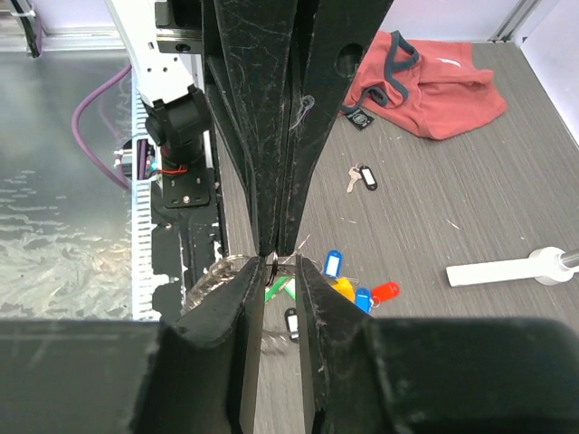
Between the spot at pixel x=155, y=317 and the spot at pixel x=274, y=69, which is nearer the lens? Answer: spot at pixel x=274, y=69
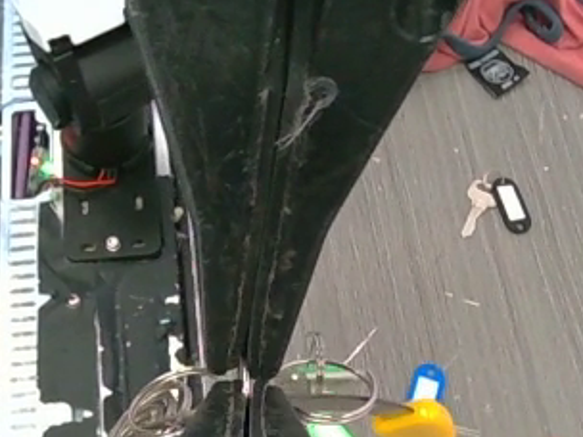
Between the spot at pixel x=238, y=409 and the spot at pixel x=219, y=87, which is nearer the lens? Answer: spot at pixel x=219, y=87
